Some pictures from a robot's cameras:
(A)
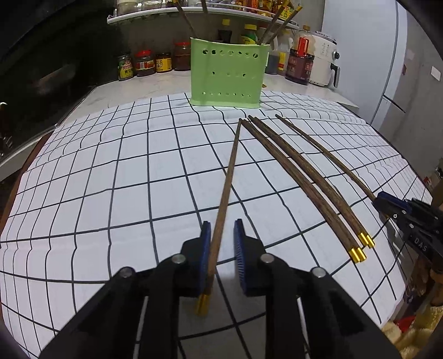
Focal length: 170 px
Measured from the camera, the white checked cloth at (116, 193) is 5.8 inches away.
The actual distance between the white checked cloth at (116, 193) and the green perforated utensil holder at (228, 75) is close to 10.2 inches.
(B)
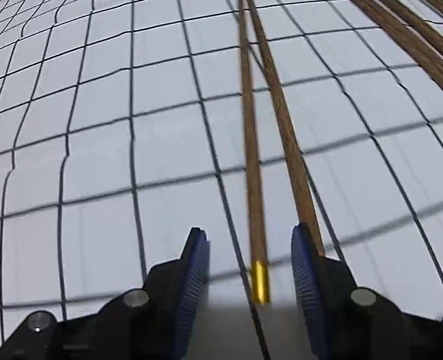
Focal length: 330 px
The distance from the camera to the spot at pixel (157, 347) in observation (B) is 2.5 inches.
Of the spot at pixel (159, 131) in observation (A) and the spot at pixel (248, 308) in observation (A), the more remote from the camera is the spot at pixel (159, 131) in observation (A).
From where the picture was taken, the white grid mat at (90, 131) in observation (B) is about 6.8 inches away.
